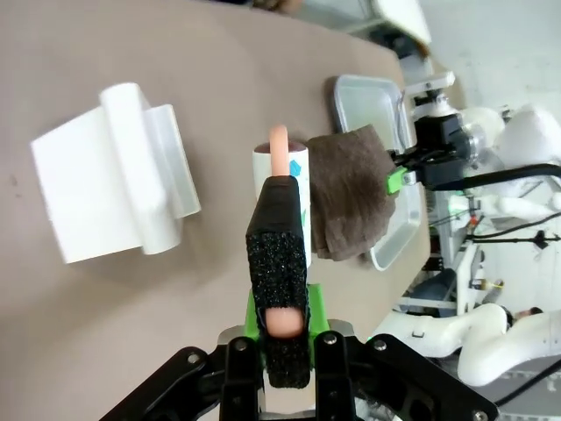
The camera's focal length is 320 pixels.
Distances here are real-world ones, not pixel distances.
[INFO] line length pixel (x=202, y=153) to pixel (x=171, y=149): 6.2 centimetres
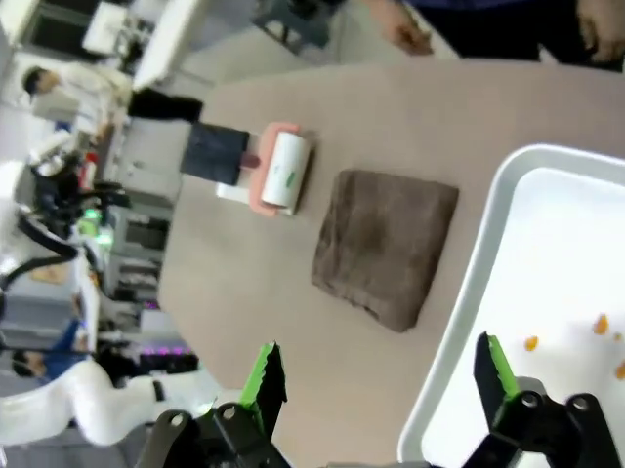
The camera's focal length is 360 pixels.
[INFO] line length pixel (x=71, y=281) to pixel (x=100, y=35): 301.8 centimetres
